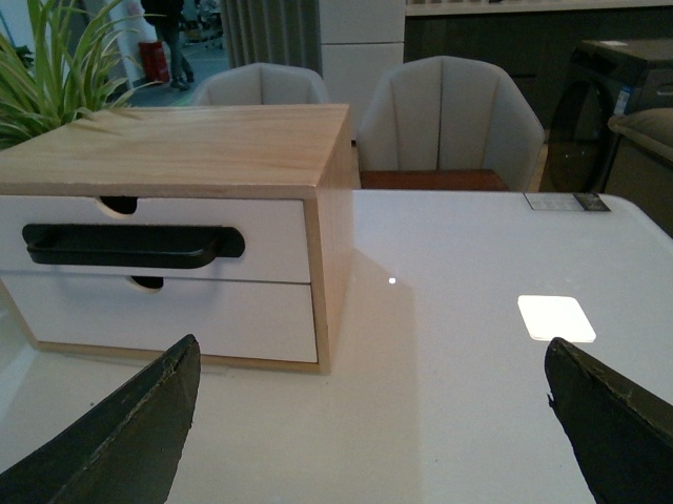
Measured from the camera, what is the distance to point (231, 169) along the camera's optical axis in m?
0.350

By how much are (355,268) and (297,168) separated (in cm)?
29.0

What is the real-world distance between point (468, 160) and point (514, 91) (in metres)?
0.205

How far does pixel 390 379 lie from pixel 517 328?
0.177 metres

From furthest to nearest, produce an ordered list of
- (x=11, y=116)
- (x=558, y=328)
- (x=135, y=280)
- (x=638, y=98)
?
(x=638, y=98), (x=11, y=116), (x=558, y=328), (x=135, y=280)

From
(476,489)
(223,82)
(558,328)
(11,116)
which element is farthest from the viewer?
(223,82)

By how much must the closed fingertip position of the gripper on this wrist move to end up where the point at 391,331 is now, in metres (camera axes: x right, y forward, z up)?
(0.057, 0.397, -0.066)

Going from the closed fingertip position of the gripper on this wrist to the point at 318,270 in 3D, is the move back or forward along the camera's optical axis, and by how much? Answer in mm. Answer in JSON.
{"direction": "forward", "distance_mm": 254}

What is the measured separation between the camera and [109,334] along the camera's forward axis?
437mm

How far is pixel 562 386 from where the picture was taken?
92 millimetres

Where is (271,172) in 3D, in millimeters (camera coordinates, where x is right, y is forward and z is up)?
(-53, 339, 68)

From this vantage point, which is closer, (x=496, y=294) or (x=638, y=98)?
(x=496, y=294)

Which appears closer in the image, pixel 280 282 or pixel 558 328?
pixel 280 282

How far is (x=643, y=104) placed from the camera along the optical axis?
1.482m

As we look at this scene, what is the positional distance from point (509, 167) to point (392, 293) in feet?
2.409

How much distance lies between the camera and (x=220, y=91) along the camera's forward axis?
116.9cm

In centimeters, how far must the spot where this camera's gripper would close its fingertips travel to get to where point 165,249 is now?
27.5

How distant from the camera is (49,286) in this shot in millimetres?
406

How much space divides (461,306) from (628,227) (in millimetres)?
378

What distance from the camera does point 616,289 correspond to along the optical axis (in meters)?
0.552

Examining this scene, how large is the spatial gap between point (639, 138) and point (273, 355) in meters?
1.545

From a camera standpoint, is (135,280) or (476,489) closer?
(476,489)

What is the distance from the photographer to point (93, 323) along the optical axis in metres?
0.430

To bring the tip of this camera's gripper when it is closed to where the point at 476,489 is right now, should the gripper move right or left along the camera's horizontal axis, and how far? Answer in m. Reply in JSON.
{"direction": "right", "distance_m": 0.107}

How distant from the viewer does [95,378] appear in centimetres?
44.0

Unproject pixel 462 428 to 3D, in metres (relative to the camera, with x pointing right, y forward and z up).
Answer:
(0.117, 0.387, -0.160)

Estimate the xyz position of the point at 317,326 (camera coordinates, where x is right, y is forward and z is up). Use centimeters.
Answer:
(-1.9, 39.3, -6.5)
